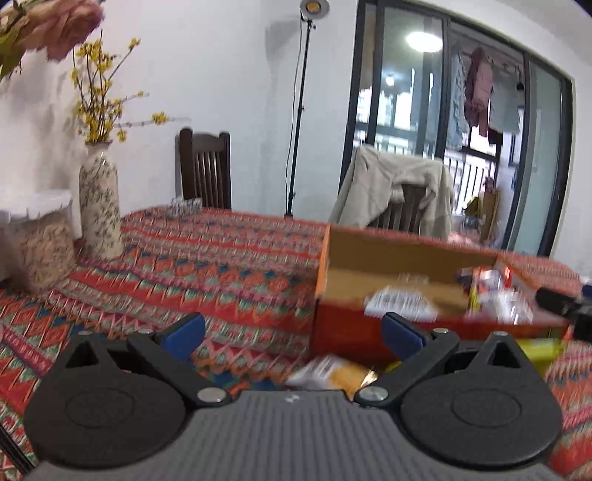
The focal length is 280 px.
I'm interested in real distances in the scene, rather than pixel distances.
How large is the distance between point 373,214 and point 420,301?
101.7 centimetres

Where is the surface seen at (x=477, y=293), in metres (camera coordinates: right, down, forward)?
(0.245, 0.062, 0.305)

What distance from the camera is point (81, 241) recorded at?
1.348 ft

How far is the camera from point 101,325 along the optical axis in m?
0.244

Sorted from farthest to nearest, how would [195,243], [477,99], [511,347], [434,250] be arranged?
[477,99], [195,243], [434,250], [511,347]

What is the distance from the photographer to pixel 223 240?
1.727ft

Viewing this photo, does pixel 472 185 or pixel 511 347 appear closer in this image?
pixel 511 347

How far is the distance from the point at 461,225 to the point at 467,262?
3610 mm

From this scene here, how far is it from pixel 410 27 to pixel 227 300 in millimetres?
2398

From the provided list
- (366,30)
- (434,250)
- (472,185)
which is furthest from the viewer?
(472,185)

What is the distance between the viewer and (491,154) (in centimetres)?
313.9

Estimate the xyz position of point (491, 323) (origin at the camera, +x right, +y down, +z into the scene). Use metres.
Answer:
(0.190, 0.074, 0.208)

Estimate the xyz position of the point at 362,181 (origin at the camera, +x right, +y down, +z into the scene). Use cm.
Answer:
(30.9, -29.2, 118.8)

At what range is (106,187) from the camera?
34.9 cm

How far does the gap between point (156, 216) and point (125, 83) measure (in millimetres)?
346

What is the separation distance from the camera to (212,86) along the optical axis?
0.932 metres

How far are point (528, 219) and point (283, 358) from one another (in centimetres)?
280.7

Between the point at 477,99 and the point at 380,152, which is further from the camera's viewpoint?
the point at 477,99

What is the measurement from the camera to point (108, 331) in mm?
237

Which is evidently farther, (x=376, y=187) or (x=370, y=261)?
(x=376, y=187)

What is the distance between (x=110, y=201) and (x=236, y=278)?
0.785ft

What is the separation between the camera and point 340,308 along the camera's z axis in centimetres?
22.5

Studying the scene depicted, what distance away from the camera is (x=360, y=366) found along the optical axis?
24.5 centimetres
